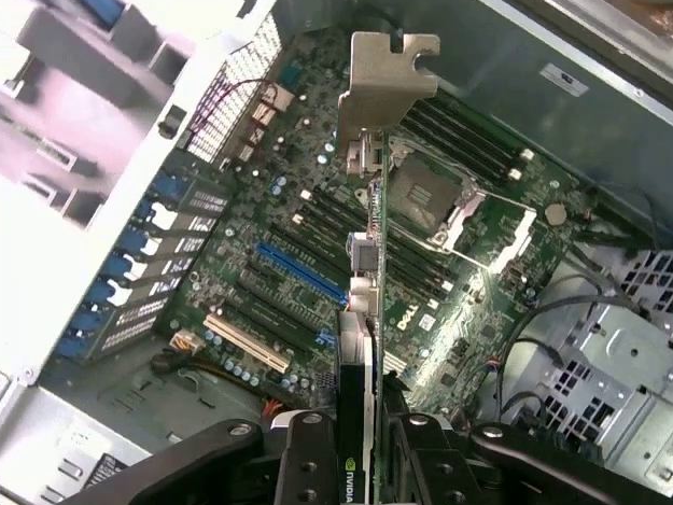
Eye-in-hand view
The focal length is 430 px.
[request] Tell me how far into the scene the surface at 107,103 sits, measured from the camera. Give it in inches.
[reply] 15.8
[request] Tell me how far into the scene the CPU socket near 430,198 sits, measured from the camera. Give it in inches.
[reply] 15.2
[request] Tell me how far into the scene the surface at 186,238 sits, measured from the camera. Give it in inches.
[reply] 13.4
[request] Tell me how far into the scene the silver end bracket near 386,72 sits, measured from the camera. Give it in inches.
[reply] 4.3
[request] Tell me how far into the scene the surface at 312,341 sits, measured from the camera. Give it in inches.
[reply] 15.4
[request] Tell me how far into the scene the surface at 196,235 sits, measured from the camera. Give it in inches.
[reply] 14.0
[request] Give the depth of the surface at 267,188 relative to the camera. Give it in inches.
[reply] 15.3
